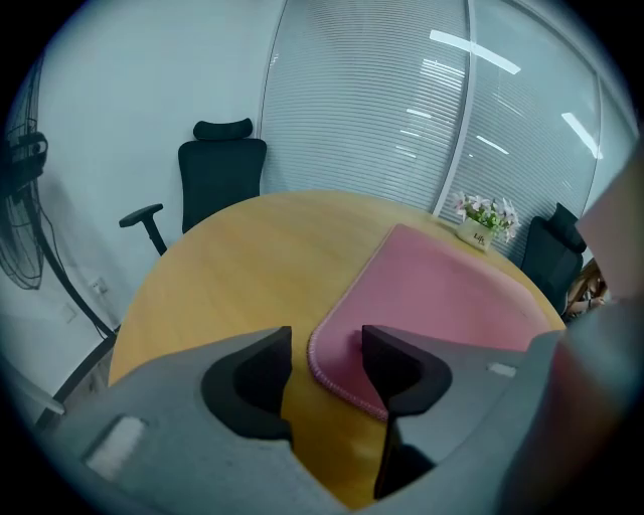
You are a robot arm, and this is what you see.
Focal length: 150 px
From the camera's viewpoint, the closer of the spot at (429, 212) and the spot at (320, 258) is the spot at (320, 258).
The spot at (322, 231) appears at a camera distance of 0.28 meters.
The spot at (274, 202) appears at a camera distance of 0.38 meters.
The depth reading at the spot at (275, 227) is 0.26 meters.
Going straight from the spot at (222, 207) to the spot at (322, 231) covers 0.77 meters.
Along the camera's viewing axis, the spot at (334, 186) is 0.81 meters out.
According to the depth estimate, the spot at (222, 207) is 0.75 meters from the camera.
